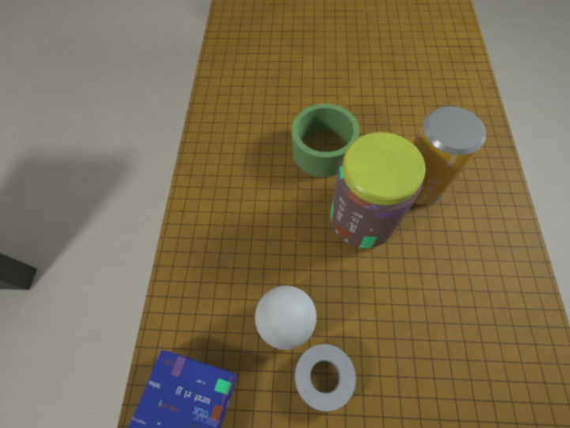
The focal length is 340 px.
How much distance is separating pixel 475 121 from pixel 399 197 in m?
0.135

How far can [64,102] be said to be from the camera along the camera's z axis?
1798mm

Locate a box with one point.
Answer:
(182,406)

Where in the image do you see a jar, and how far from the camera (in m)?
(375, 188), 0.321 m

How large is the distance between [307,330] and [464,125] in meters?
0.274

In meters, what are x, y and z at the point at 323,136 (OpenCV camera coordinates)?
(0.060, -0.117, 0.512)

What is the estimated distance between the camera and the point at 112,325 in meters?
1.279

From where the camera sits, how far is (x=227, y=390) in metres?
0.342

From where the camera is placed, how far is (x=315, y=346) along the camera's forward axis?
36.5cm

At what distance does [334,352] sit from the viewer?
1.185 feet

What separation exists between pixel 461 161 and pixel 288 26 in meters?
0.435

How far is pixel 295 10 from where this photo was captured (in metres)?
0.646

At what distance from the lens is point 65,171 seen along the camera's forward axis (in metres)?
1.601

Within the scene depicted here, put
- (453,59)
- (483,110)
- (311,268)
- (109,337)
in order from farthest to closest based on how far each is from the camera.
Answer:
(109,337), (453,59), (483,110), (311,268)

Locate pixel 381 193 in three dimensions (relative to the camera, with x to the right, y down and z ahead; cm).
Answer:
(9.2, -1.9, 31.8)

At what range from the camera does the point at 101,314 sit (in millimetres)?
1300

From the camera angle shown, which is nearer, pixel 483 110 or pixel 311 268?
pixel 311 268

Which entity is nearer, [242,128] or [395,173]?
[395,173]

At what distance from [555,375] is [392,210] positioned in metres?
0.260
